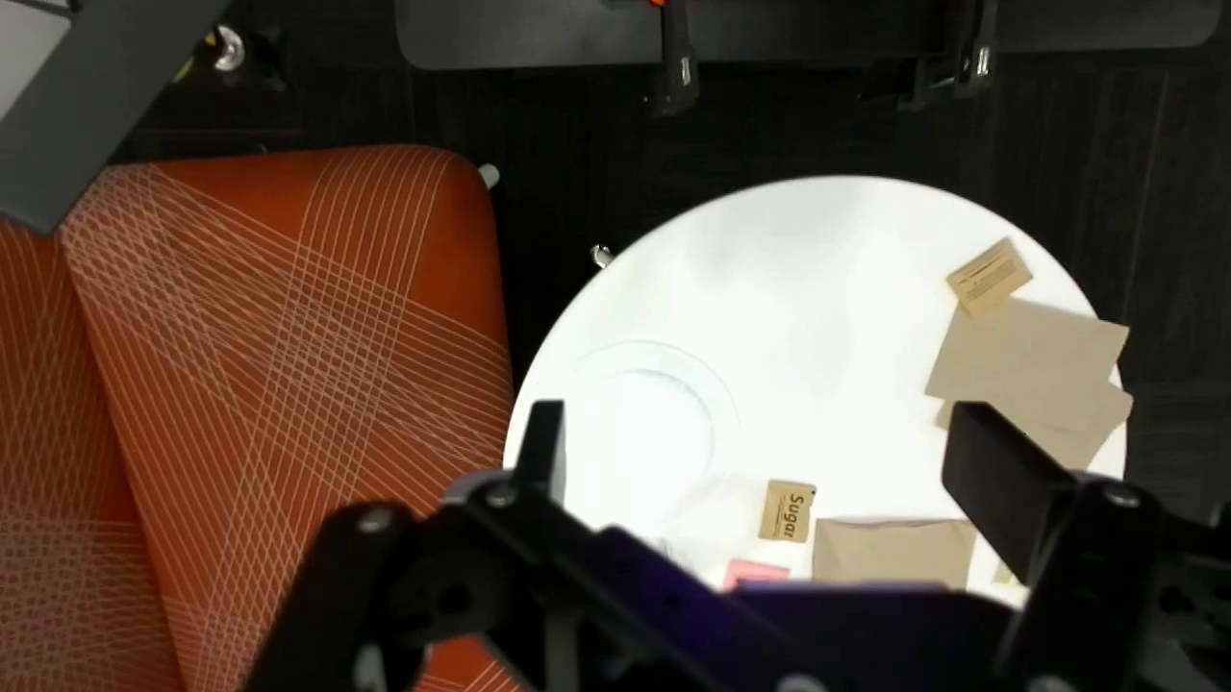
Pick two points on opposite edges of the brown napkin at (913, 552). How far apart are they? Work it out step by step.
True span ≈ 16.0 cm
Edge pixels: (814, 548), (971, 555)
Apparent span = sqrt((971 - 814)^2 + (555 - 548)^2) = 157 px
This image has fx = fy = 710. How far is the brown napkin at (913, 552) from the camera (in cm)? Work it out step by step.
Depth = focal length * true span / apparent span = 710 * 16.0 / 157 = 72.4 cm
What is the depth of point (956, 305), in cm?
63.4
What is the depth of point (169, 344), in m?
0.882
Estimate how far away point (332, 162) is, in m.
0.867
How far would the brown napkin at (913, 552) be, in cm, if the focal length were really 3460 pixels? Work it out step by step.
Depth = focal length * true span / apparent span = 3460 * 16.0 / 157 = 352.6 cm
